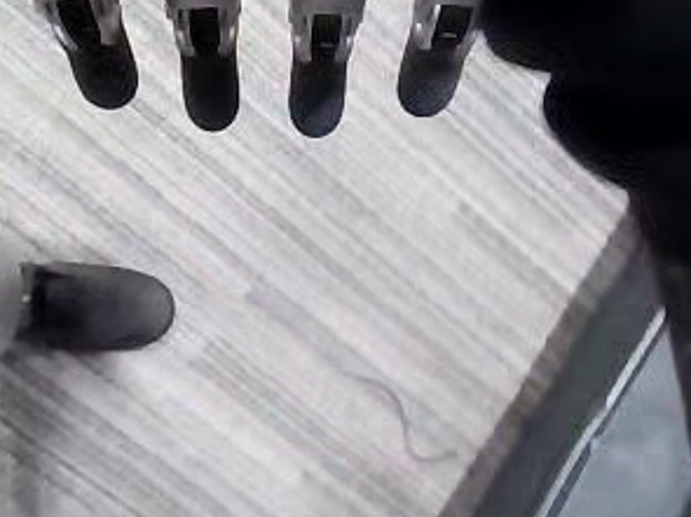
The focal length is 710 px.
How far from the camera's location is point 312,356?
0.573m

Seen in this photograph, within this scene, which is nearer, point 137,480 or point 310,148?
point 137,480

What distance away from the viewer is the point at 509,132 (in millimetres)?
651

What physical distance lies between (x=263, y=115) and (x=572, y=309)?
1.063 ft

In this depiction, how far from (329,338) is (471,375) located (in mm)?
132

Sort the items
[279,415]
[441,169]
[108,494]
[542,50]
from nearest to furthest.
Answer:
[542,50] < [108,494] < [279,415] < [441,169]

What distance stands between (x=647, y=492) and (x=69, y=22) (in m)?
0.513

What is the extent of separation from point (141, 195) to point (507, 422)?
1.188 ft

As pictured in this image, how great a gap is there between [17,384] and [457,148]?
40.6cm

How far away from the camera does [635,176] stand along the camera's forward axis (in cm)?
7.1

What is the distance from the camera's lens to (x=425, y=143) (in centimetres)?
62.3

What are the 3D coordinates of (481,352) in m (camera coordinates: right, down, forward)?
(0.117, 0.081, 0.622)

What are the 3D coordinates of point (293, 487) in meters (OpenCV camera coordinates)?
(-0.041, 0.182, 0.558)

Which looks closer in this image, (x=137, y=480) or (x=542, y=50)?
(x=542, y=50)

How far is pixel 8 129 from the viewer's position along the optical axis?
510 mm

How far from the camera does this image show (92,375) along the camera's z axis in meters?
0.516

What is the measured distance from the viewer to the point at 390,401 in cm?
59.1

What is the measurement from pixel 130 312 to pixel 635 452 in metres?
0.373

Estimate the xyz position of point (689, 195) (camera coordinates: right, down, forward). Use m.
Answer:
(0.031, -0.006, 0.068)

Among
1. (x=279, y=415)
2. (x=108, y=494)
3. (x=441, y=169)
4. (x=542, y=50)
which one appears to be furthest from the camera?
(x=441, y=169)

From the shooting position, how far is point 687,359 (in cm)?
8.3

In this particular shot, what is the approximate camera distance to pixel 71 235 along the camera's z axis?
1.703ft

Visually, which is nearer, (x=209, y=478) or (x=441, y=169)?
(x=209, y=478)
